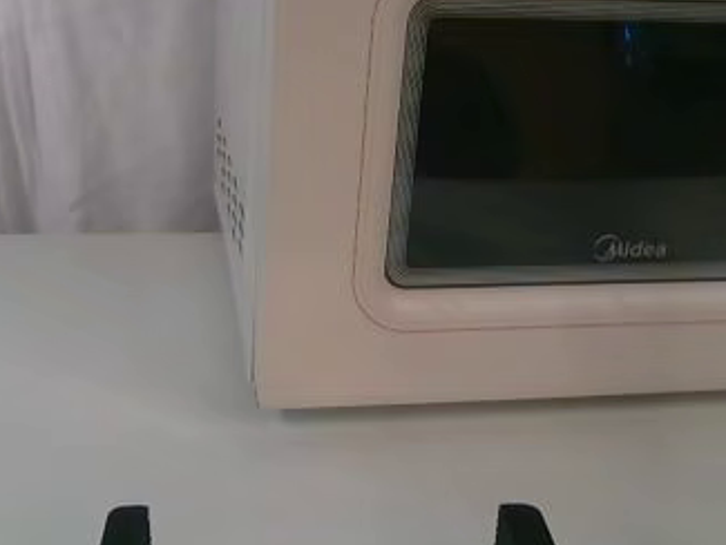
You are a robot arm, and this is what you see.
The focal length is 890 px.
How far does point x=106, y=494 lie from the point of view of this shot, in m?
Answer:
0.353 m.
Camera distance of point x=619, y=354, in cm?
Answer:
42.1 cm.
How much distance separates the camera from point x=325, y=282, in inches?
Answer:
14.7 in.
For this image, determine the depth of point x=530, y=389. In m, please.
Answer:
0.419 m.
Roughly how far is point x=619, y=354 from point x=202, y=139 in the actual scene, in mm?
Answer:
370 mm.
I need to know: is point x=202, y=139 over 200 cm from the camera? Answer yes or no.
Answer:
No.
